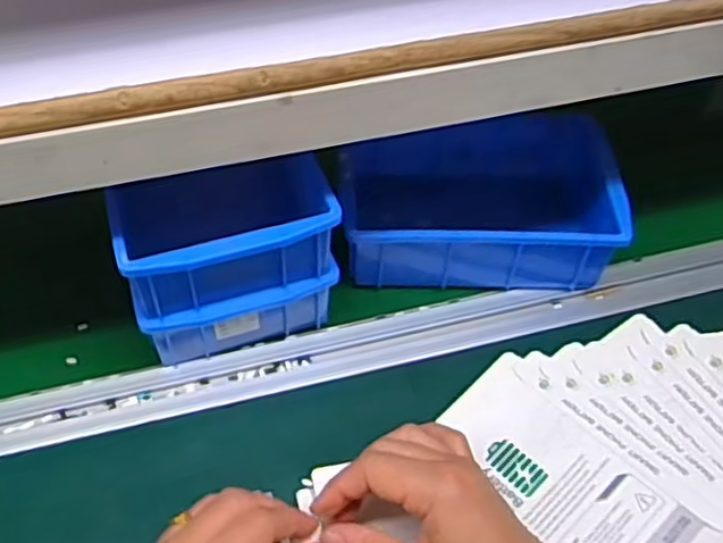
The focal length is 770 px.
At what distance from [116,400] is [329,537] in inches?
7.72

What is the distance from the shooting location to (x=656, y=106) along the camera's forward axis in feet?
3.60

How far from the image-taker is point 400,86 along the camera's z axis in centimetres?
39.9

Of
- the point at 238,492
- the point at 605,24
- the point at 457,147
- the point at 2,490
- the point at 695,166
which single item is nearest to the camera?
the point at 238,492

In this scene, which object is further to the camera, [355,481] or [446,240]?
[446,240]

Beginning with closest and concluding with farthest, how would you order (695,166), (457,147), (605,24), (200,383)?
(605,24) → (200,383) → (457,147) → (695,166)

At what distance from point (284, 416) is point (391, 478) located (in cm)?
14.0

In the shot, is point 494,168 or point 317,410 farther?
point 494,168

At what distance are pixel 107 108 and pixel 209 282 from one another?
0.449 feet

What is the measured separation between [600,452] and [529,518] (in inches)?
2.38

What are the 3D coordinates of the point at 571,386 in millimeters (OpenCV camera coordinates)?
(134, 75, 501)

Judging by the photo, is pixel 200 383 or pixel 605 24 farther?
pixel 200 383

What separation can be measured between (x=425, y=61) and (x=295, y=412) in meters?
0.24

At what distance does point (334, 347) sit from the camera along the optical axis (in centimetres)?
53.9

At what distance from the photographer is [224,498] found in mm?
373

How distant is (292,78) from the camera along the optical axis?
1.216 feet

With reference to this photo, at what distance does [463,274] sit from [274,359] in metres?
0.15

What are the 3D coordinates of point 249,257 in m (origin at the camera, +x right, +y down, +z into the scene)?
(-0.067, -0.008, 0.449)

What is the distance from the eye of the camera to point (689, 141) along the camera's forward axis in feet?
3.50

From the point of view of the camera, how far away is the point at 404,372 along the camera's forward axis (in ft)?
1.71

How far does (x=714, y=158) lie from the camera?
1038 millimetres

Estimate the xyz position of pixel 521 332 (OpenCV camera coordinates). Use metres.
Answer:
(0.109, 0.043, 0.536)

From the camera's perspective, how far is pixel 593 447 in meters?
0.48
